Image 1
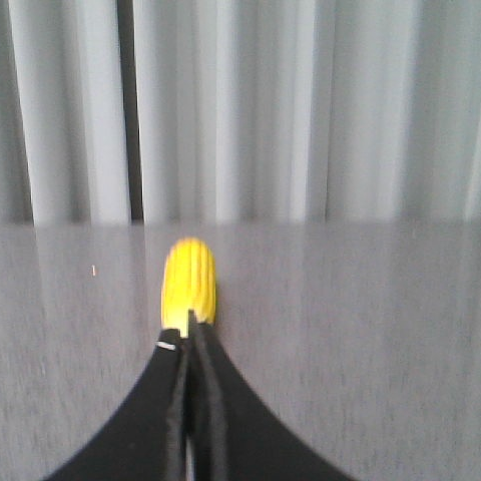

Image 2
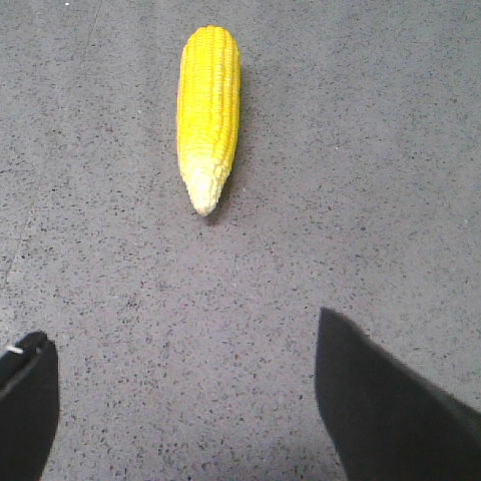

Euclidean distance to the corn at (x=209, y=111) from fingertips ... 26.6cm
